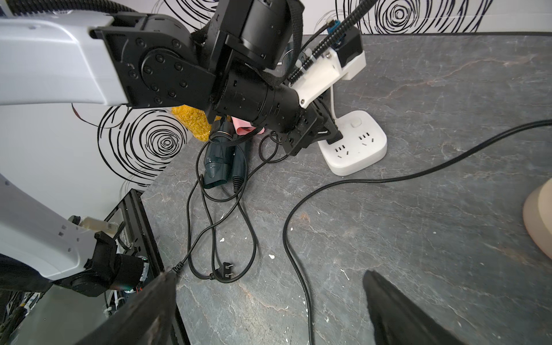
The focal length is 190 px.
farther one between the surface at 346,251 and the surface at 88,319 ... The surface at 88,319.
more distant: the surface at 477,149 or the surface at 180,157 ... The surface at 180,157.
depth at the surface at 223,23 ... 16.7 cm.
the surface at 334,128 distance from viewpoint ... 31.1 cm.
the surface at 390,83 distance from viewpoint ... 38.1 cm.
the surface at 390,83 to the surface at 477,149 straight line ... 18.5 cm.
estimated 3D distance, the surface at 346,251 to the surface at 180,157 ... 53.8 cm.
